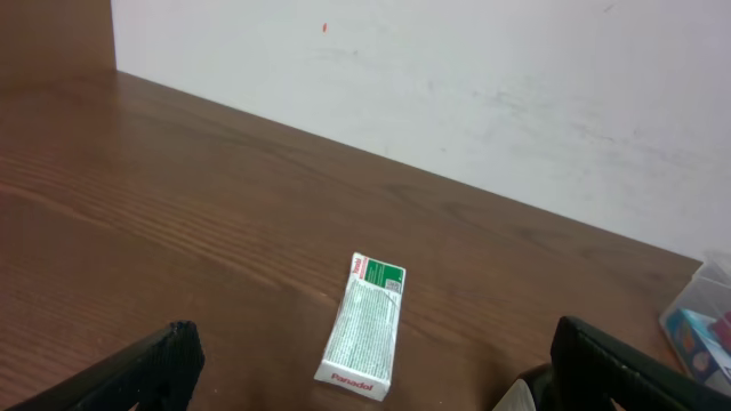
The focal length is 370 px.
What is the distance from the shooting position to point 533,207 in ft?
1.993

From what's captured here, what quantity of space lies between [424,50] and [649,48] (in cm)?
29.0

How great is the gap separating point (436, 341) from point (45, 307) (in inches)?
11.63

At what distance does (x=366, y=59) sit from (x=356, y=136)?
0.395 ft

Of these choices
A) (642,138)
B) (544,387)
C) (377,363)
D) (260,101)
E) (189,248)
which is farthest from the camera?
(260,101)

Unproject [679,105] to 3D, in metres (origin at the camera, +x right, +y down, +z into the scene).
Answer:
(0.419, -0.137, 0.496)

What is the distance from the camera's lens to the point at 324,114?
607mm

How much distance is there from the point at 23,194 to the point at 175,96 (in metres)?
0.323

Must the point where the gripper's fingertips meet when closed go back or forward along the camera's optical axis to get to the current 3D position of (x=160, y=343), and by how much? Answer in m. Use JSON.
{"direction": "back", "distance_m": 0.017}

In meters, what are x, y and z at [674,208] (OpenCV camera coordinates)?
(0.467, 0.003, 0.561)

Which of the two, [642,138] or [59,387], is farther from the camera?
[642,138]

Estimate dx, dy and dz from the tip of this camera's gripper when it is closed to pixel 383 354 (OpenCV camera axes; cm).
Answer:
(1.1, 7.0, 16.4)

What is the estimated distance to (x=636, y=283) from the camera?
0.489 meters

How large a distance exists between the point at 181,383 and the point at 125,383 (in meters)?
0.021

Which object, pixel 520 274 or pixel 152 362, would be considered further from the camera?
pixel 520 274

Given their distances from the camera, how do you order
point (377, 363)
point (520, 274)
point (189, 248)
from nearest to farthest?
point (377, 363) < point (189, 248) < point (520, 274)

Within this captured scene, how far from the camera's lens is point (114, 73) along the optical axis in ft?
2.061

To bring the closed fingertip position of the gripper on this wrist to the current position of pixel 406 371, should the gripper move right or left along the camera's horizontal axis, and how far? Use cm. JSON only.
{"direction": "right", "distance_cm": 3.0}

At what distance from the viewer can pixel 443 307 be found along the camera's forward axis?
1.176ft

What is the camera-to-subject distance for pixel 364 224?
0.442 meters

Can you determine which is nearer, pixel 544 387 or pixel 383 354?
pixel 544 387

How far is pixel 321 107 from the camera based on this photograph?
0.603 meters

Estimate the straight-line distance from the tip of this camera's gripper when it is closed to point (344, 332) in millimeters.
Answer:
180

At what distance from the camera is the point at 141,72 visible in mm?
640

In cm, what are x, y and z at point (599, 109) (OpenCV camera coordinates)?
(32.3, -13.7, 51.7)

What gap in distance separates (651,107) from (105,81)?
82.1 centimetres

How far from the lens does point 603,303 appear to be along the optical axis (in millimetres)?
432
